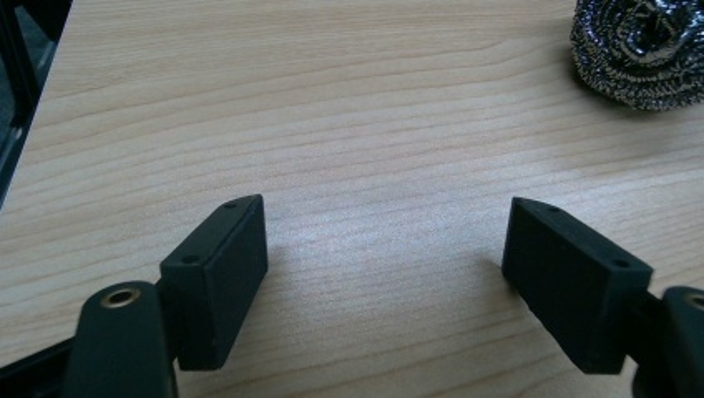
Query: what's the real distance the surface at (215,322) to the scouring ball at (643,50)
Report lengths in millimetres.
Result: Somewhere around 143 mm.
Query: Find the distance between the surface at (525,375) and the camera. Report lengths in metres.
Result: Looks like 0.095 m.
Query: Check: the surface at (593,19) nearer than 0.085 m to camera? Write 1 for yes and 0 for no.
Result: 0
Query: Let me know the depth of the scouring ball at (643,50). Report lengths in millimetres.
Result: The depth is 112 mm.
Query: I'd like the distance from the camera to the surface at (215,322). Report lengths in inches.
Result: The surface at (215,322) sits about 2.6 in away.
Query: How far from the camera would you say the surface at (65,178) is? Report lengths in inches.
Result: Somewhere near 4.8 in.
